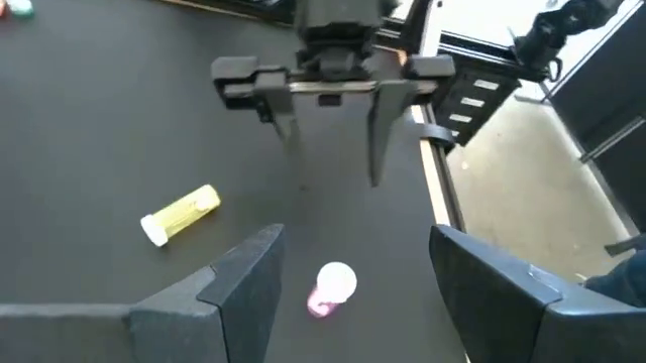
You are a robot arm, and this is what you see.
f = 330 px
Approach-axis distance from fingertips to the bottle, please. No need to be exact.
roughly 9 centimetres
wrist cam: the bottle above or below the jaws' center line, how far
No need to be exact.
down: 9 centimetres
